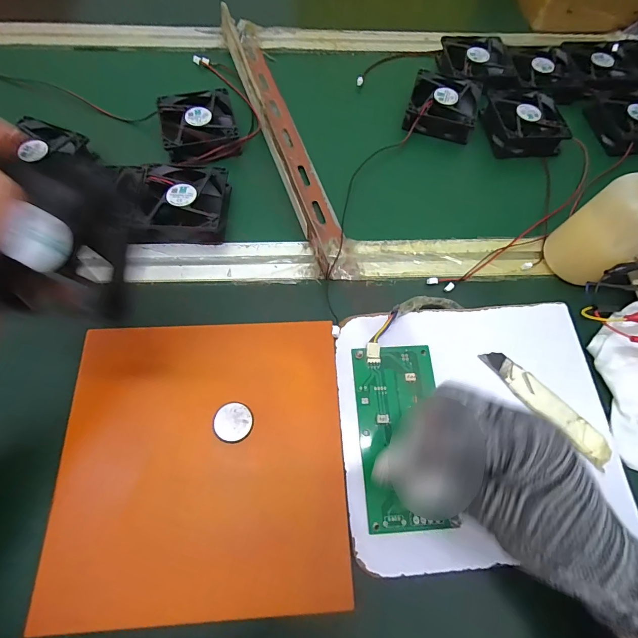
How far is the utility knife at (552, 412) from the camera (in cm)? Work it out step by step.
Edges: (488, 353), (610, 460)
Actual size across the line of sight ≈ 13.0 cm
Size in the image = √((610 - 488)² + (460 - 353)²) = 162 px
Focal length ≈ 370 px
Depth = focal length · actual size / size in the image = 370 · 13.0 / 162 = 29.7 cm
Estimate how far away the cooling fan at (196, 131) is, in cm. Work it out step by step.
Edges: (161, 133), (236, 120)
Actual size across the line of sight ≈ 8.3 cm
Size in the image = √((236 - 161)² + (133 - 120)²) = 76 px
Depth = focal length · actual size / size in the image = 370 · 8.3 / 76 = 40.4 cm
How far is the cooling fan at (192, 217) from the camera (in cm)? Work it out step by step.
Edges: (123, 181), (228, 181)
Actual size across the line of sight ≈ 10.4 cm
Size in the image = 228 - 123 = 105 px
Depth = focal length · actual size / size in the image = 370 · 10.4 / 105 = 36.6 cm
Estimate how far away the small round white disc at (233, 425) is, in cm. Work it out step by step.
Edges: (233, 402), (233, 444)
Actual size across the line of sight ≈ 3.1 cm
Size in the image = 444 - 402 = 42 px
Depth = focal length · actual size / size in the image = 370 · 3.1 / 42 = 27.3 cm
